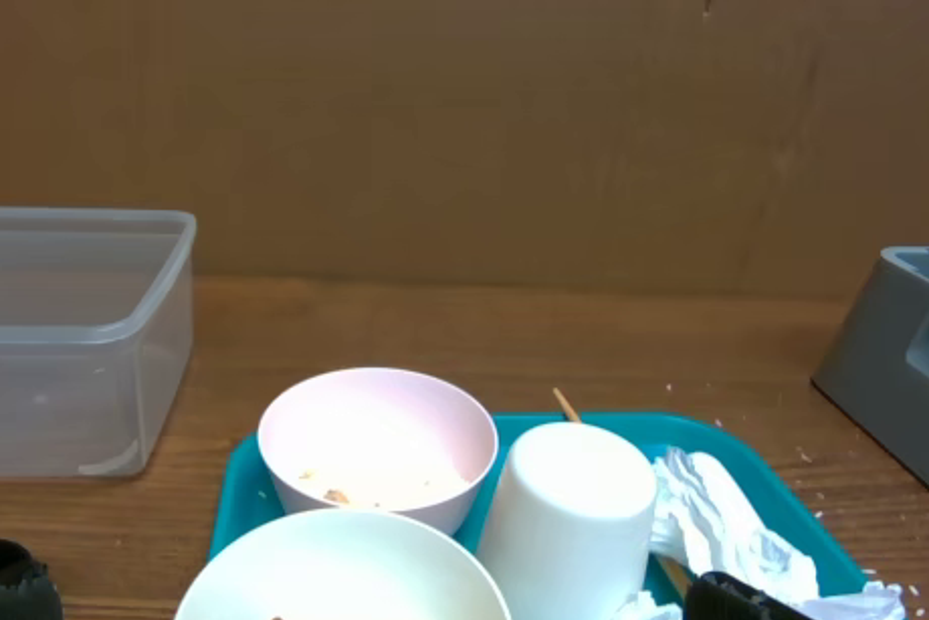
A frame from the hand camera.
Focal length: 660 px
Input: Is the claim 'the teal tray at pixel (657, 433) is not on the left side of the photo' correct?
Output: yes
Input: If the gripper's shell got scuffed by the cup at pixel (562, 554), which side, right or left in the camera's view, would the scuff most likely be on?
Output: right
